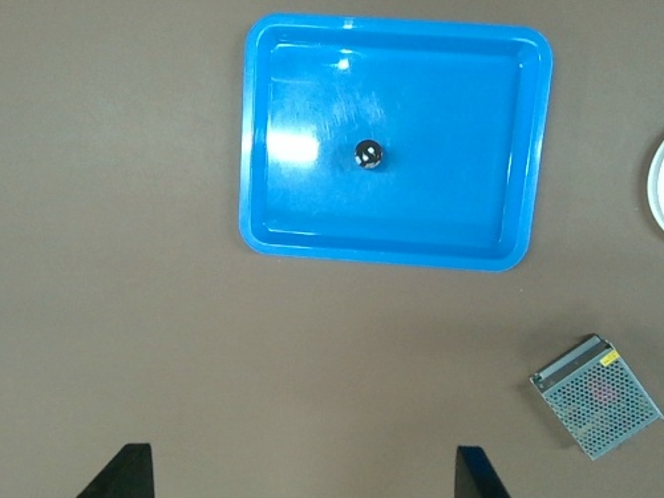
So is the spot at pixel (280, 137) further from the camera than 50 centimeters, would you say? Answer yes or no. yes
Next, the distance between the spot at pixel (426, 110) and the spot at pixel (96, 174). Around 40.4 centimeters, point to point.
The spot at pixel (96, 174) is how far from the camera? The depth is 63.3 centimeters.
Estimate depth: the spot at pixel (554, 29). Roughly 58.4 centimeters from the viewpoint.
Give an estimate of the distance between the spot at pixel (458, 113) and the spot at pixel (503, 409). Roughly 37.0 centimeters.
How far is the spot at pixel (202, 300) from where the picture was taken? Somewhere near 64.6 centimeters.
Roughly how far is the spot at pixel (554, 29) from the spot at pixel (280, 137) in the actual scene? My estimate is 33.0 centimeters.
